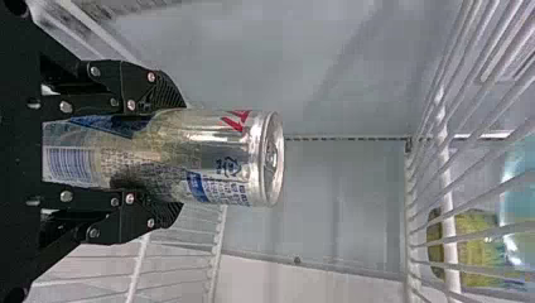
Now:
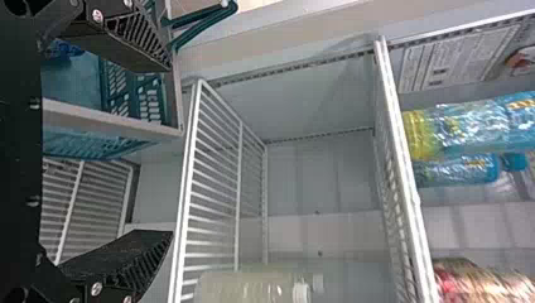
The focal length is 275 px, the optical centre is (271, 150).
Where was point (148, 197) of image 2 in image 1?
hidden
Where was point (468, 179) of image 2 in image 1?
out of view
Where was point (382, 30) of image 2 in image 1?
out of view
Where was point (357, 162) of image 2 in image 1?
[373, 190]
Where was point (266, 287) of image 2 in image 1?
out of view
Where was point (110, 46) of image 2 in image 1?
moved
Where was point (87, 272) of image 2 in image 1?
on the gripper
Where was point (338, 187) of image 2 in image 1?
[336, 226]
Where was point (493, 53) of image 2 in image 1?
out of view
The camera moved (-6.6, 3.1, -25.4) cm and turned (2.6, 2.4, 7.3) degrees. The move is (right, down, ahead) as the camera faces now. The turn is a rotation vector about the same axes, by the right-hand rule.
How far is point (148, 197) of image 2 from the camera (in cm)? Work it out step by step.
Same point in image 1: hidden, so can't triangulate
Depth: about 84.6 cm
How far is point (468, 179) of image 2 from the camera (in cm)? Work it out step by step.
Same point in image 1: out of view, so can't triangulate
Depth: about 43.9 cm
